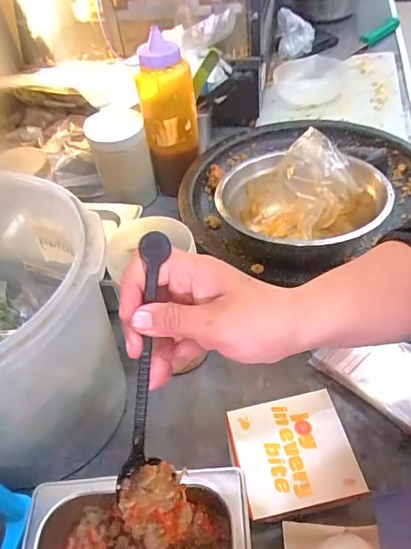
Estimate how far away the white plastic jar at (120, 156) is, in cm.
73.1
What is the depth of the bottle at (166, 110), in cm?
70.5
